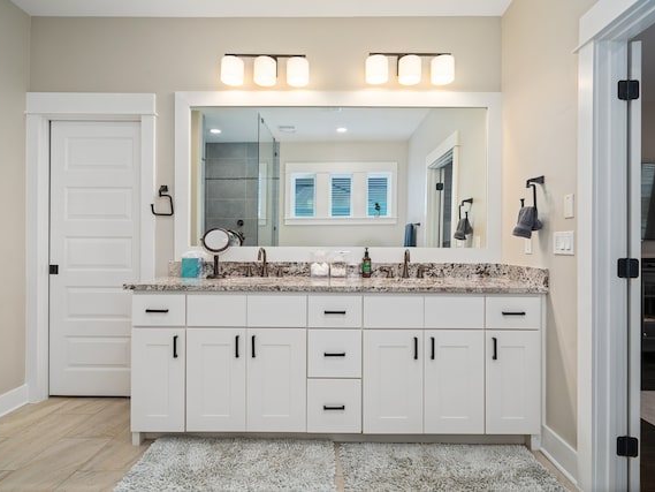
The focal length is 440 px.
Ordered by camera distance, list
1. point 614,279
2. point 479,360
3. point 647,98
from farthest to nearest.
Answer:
point 647,98, point 479,360, point 614,279

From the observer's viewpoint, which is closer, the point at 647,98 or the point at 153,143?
the point at 153,143

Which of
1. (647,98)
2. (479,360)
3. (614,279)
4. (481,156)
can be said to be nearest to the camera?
(614,279)

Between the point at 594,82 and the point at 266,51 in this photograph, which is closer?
the point at 594,82

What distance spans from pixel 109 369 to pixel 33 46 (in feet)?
7.43

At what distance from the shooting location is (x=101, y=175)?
123 inches

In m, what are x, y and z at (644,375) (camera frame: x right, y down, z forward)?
(2.77, 1.13, 3.82)

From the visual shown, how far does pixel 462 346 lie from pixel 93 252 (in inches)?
99.7

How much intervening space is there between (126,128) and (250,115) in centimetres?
89

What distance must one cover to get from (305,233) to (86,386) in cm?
189

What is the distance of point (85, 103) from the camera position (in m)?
3.00

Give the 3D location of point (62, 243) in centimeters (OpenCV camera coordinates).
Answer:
(-185, -2, 313)

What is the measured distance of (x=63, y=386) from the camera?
10.3ft

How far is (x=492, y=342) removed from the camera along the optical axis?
7.67 feet

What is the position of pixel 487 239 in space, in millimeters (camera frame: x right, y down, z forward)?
(1064, -46, 2919)

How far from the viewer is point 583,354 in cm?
199

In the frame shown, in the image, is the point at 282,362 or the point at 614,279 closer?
the point at 614,279

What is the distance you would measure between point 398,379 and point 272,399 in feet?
2.26

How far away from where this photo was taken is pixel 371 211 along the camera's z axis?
297 cm

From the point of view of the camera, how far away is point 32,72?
9.94 feet

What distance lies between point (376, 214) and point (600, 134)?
140 cm

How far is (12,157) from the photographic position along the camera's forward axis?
9.60ft

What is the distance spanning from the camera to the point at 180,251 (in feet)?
9.79
